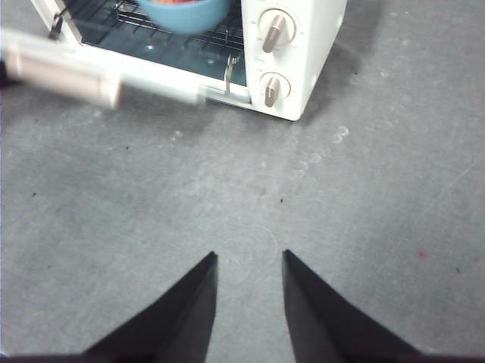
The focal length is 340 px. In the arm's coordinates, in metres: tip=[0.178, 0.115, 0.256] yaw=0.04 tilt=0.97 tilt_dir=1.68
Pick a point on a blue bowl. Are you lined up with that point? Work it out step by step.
Blue bowl: pixel (198, 17)
Where the gripper would land if it went straight down: (274, 354)
Gap right in the picture ≈ -0.062 m
Gap up in the picture ≈ 0.294 m
Picture right, in the arm's axes = (cos(yaw), sin(yaw)) = (cos(0.04), sin(0.04)) = (0.999, 0.040)
Picture up, in the arm's axes = (-sin(yaw), cos(yaw)) = (-0.040, 0.999)
Move = gap right * picture right + gap up * picture up = -0.062 * (0.999, 0.040) + 0.294 * (-0.040, 0.999) = (-0.074, 0.291) m
Goal = tip + move = (0.178, 0.115) + (-0.074, 0.291) = (0.104, 0.406) m
Distance to move = sqrt((-0.074)^2 + 0.291^2) = 0.300 m
Lined up (within 0.02 m)? 0.300 >= 0.02, so no
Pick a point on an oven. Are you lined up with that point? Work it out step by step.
Oven: pixel (260, 62)
Where the gripper would land if it went straight down: (274, 354)
Gap right in the picture ≈ 0.000 m
Gap up in the picture ≈ 0.264 m
Picture right, in the arm's axes = (cos(yaw), sin(yaw)) = (cos(0.04), sin(0.04)) = (0.999, 0.040)
Picture up, in the arm's axes = (-sin(yaw), cos(yaw)) = (-0.040, 0.999)
Move = gap right * picture right + gap up * picture up = 0.000 * (0.999, 0.040) + 0.264 * (-0.040, 0.999) = (-0.011, 0.264) m
Goal = tip + move = (0.178, 0.115) + (-0.011, 0.264) = (0.167, 0.379) m
Distance to move = sqrt((-0.011)^2 + 0.264^2) = 0.264 m
Lined up (within 0.02 m)? 0.264 >= 0.02, so no
